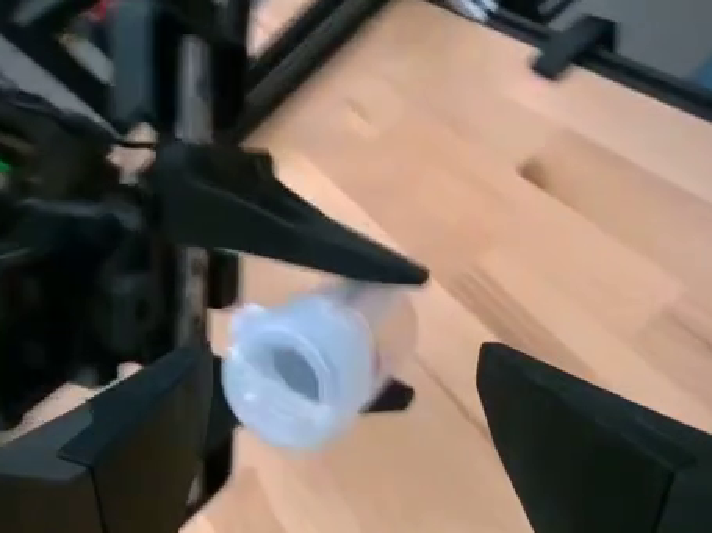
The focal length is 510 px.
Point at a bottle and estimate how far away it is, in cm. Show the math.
Pixel: (320, 347)
Edges: (305, 294), (338, 433)
Size in the image = √((338 − 305)² + (433 − 294)²) = 143 px
Physical size ≈ 3.2 cm
Distance from the camera = focal length × physical size / size in the image = 510 × 3.2 / 143 = 11.4 cm
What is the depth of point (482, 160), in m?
0.377
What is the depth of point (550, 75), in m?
0.377
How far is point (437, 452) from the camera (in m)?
0.306
